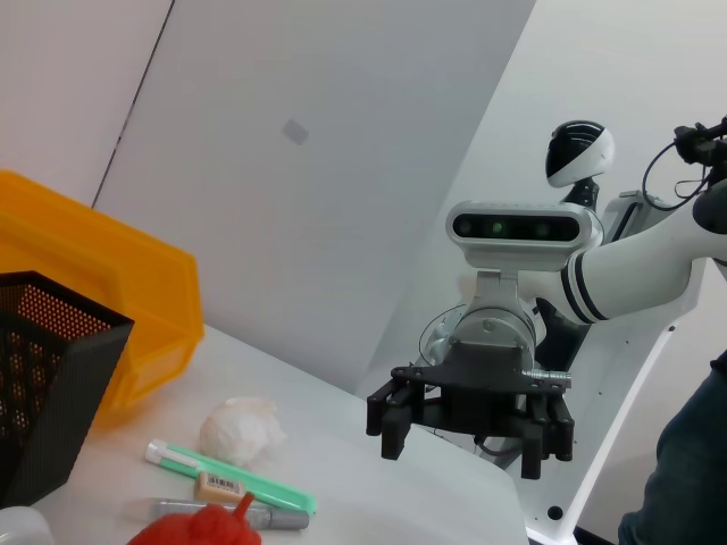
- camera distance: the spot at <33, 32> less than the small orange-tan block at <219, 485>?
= no
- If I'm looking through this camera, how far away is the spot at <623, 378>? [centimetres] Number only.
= 200.0
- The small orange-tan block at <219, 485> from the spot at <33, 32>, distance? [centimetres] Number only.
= 43.1
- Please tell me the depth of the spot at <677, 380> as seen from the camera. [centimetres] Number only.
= 283.6
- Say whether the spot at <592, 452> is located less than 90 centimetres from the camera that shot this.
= no
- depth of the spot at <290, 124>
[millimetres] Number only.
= 839
